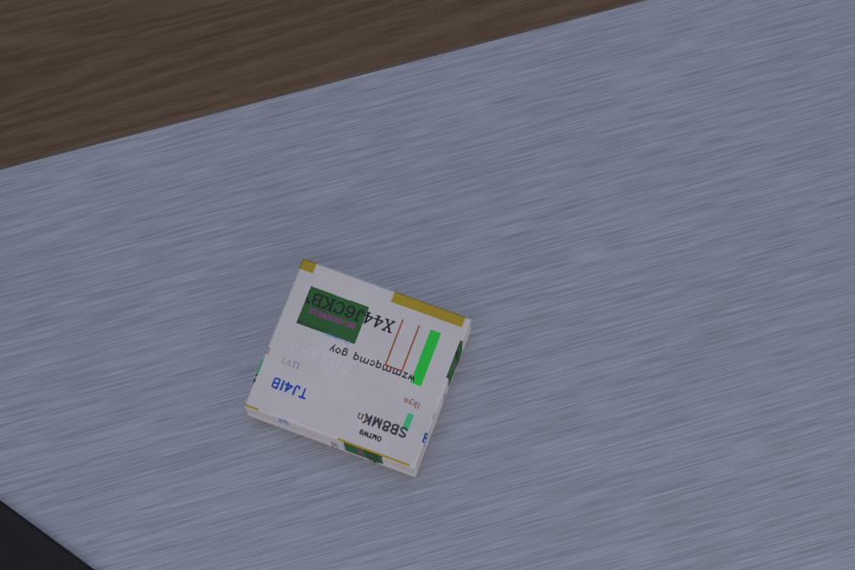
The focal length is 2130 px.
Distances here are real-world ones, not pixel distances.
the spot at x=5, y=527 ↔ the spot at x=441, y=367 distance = 217 mm.
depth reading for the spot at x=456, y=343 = 995 mm.
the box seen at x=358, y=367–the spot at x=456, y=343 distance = 47 mm.
